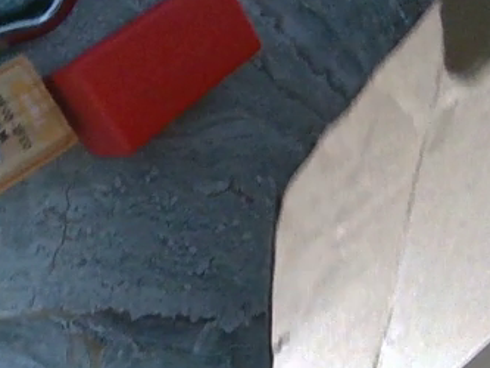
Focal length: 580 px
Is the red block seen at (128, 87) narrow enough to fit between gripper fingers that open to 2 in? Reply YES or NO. YES
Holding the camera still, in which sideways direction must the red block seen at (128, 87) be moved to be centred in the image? right
